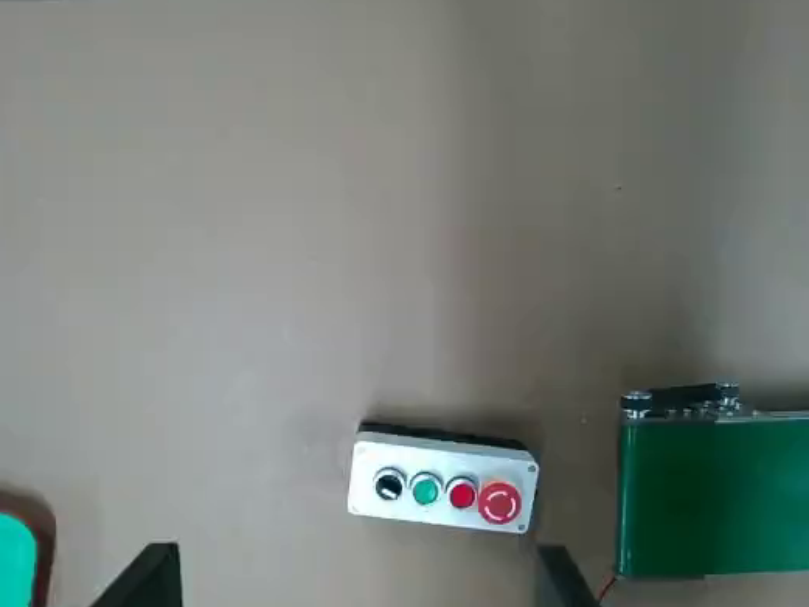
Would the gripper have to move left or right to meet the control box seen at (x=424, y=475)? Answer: Should be right.
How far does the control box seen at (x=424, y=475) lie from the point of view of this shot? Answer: The depth is 545 millimeters.
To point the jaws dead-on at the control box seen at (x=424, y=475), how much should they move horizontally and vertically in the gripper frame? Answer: Move 30 millimeters right and 103 millimeters down.
